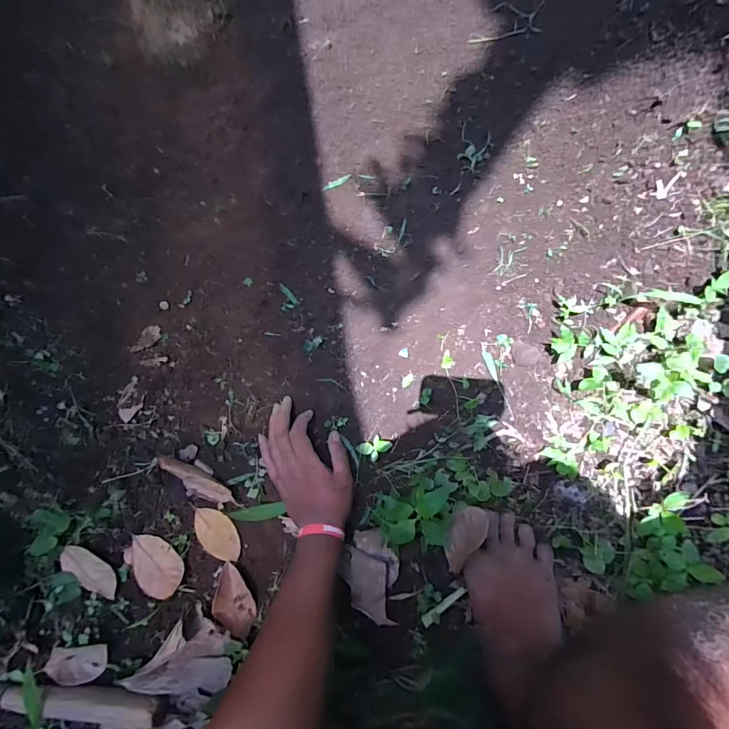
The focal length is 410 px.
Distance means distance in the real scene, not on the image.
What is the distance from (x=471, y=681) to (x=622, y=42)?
78.0cm

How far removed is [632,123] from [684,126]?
0.172ft

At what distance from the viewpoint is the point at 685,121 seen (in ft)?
1.514

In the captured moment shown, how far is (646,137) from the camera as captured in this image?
0.482 meters

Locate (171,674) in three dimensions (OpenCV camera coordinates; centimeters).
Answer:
(-25.7, 41.2, 54.7)

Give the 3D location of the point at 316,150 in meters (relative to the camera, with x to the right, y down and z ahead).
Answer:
(-0.070, -0.312, 0.599)

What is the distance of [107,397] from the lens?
1.950ft

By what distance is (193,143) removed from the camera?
0.623 m

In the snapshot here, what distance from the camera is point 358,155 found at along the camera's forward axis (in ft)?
1.923

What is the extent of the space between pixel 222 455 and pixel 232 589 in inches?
7.12

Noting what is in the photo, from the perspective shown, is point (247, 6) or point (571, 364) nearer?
point (571, 364)

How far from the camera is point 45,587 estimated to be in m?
0.606

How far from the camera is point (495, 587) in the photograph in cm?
49.1

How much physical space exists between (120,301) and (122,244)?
0.086m

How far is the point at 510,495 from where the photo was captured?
0.519 meters

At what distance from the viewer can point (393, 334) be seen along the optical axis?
56.8 cm

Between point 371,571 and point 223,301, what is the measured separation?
0.421m

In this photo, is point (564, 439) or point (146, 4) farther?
point (146, 4)

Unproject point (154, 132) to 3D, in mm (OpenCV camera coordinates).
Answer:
(-318, -352, 624)

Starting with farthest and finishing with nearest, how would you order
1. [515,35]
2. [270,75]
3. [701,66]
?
[270,75] > [515,35] > [701,66]

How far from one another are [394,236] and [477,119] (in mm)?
185

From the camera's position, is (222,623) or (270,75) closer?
(222,623)

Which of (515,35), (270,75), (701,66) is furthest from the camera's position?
(270,75)
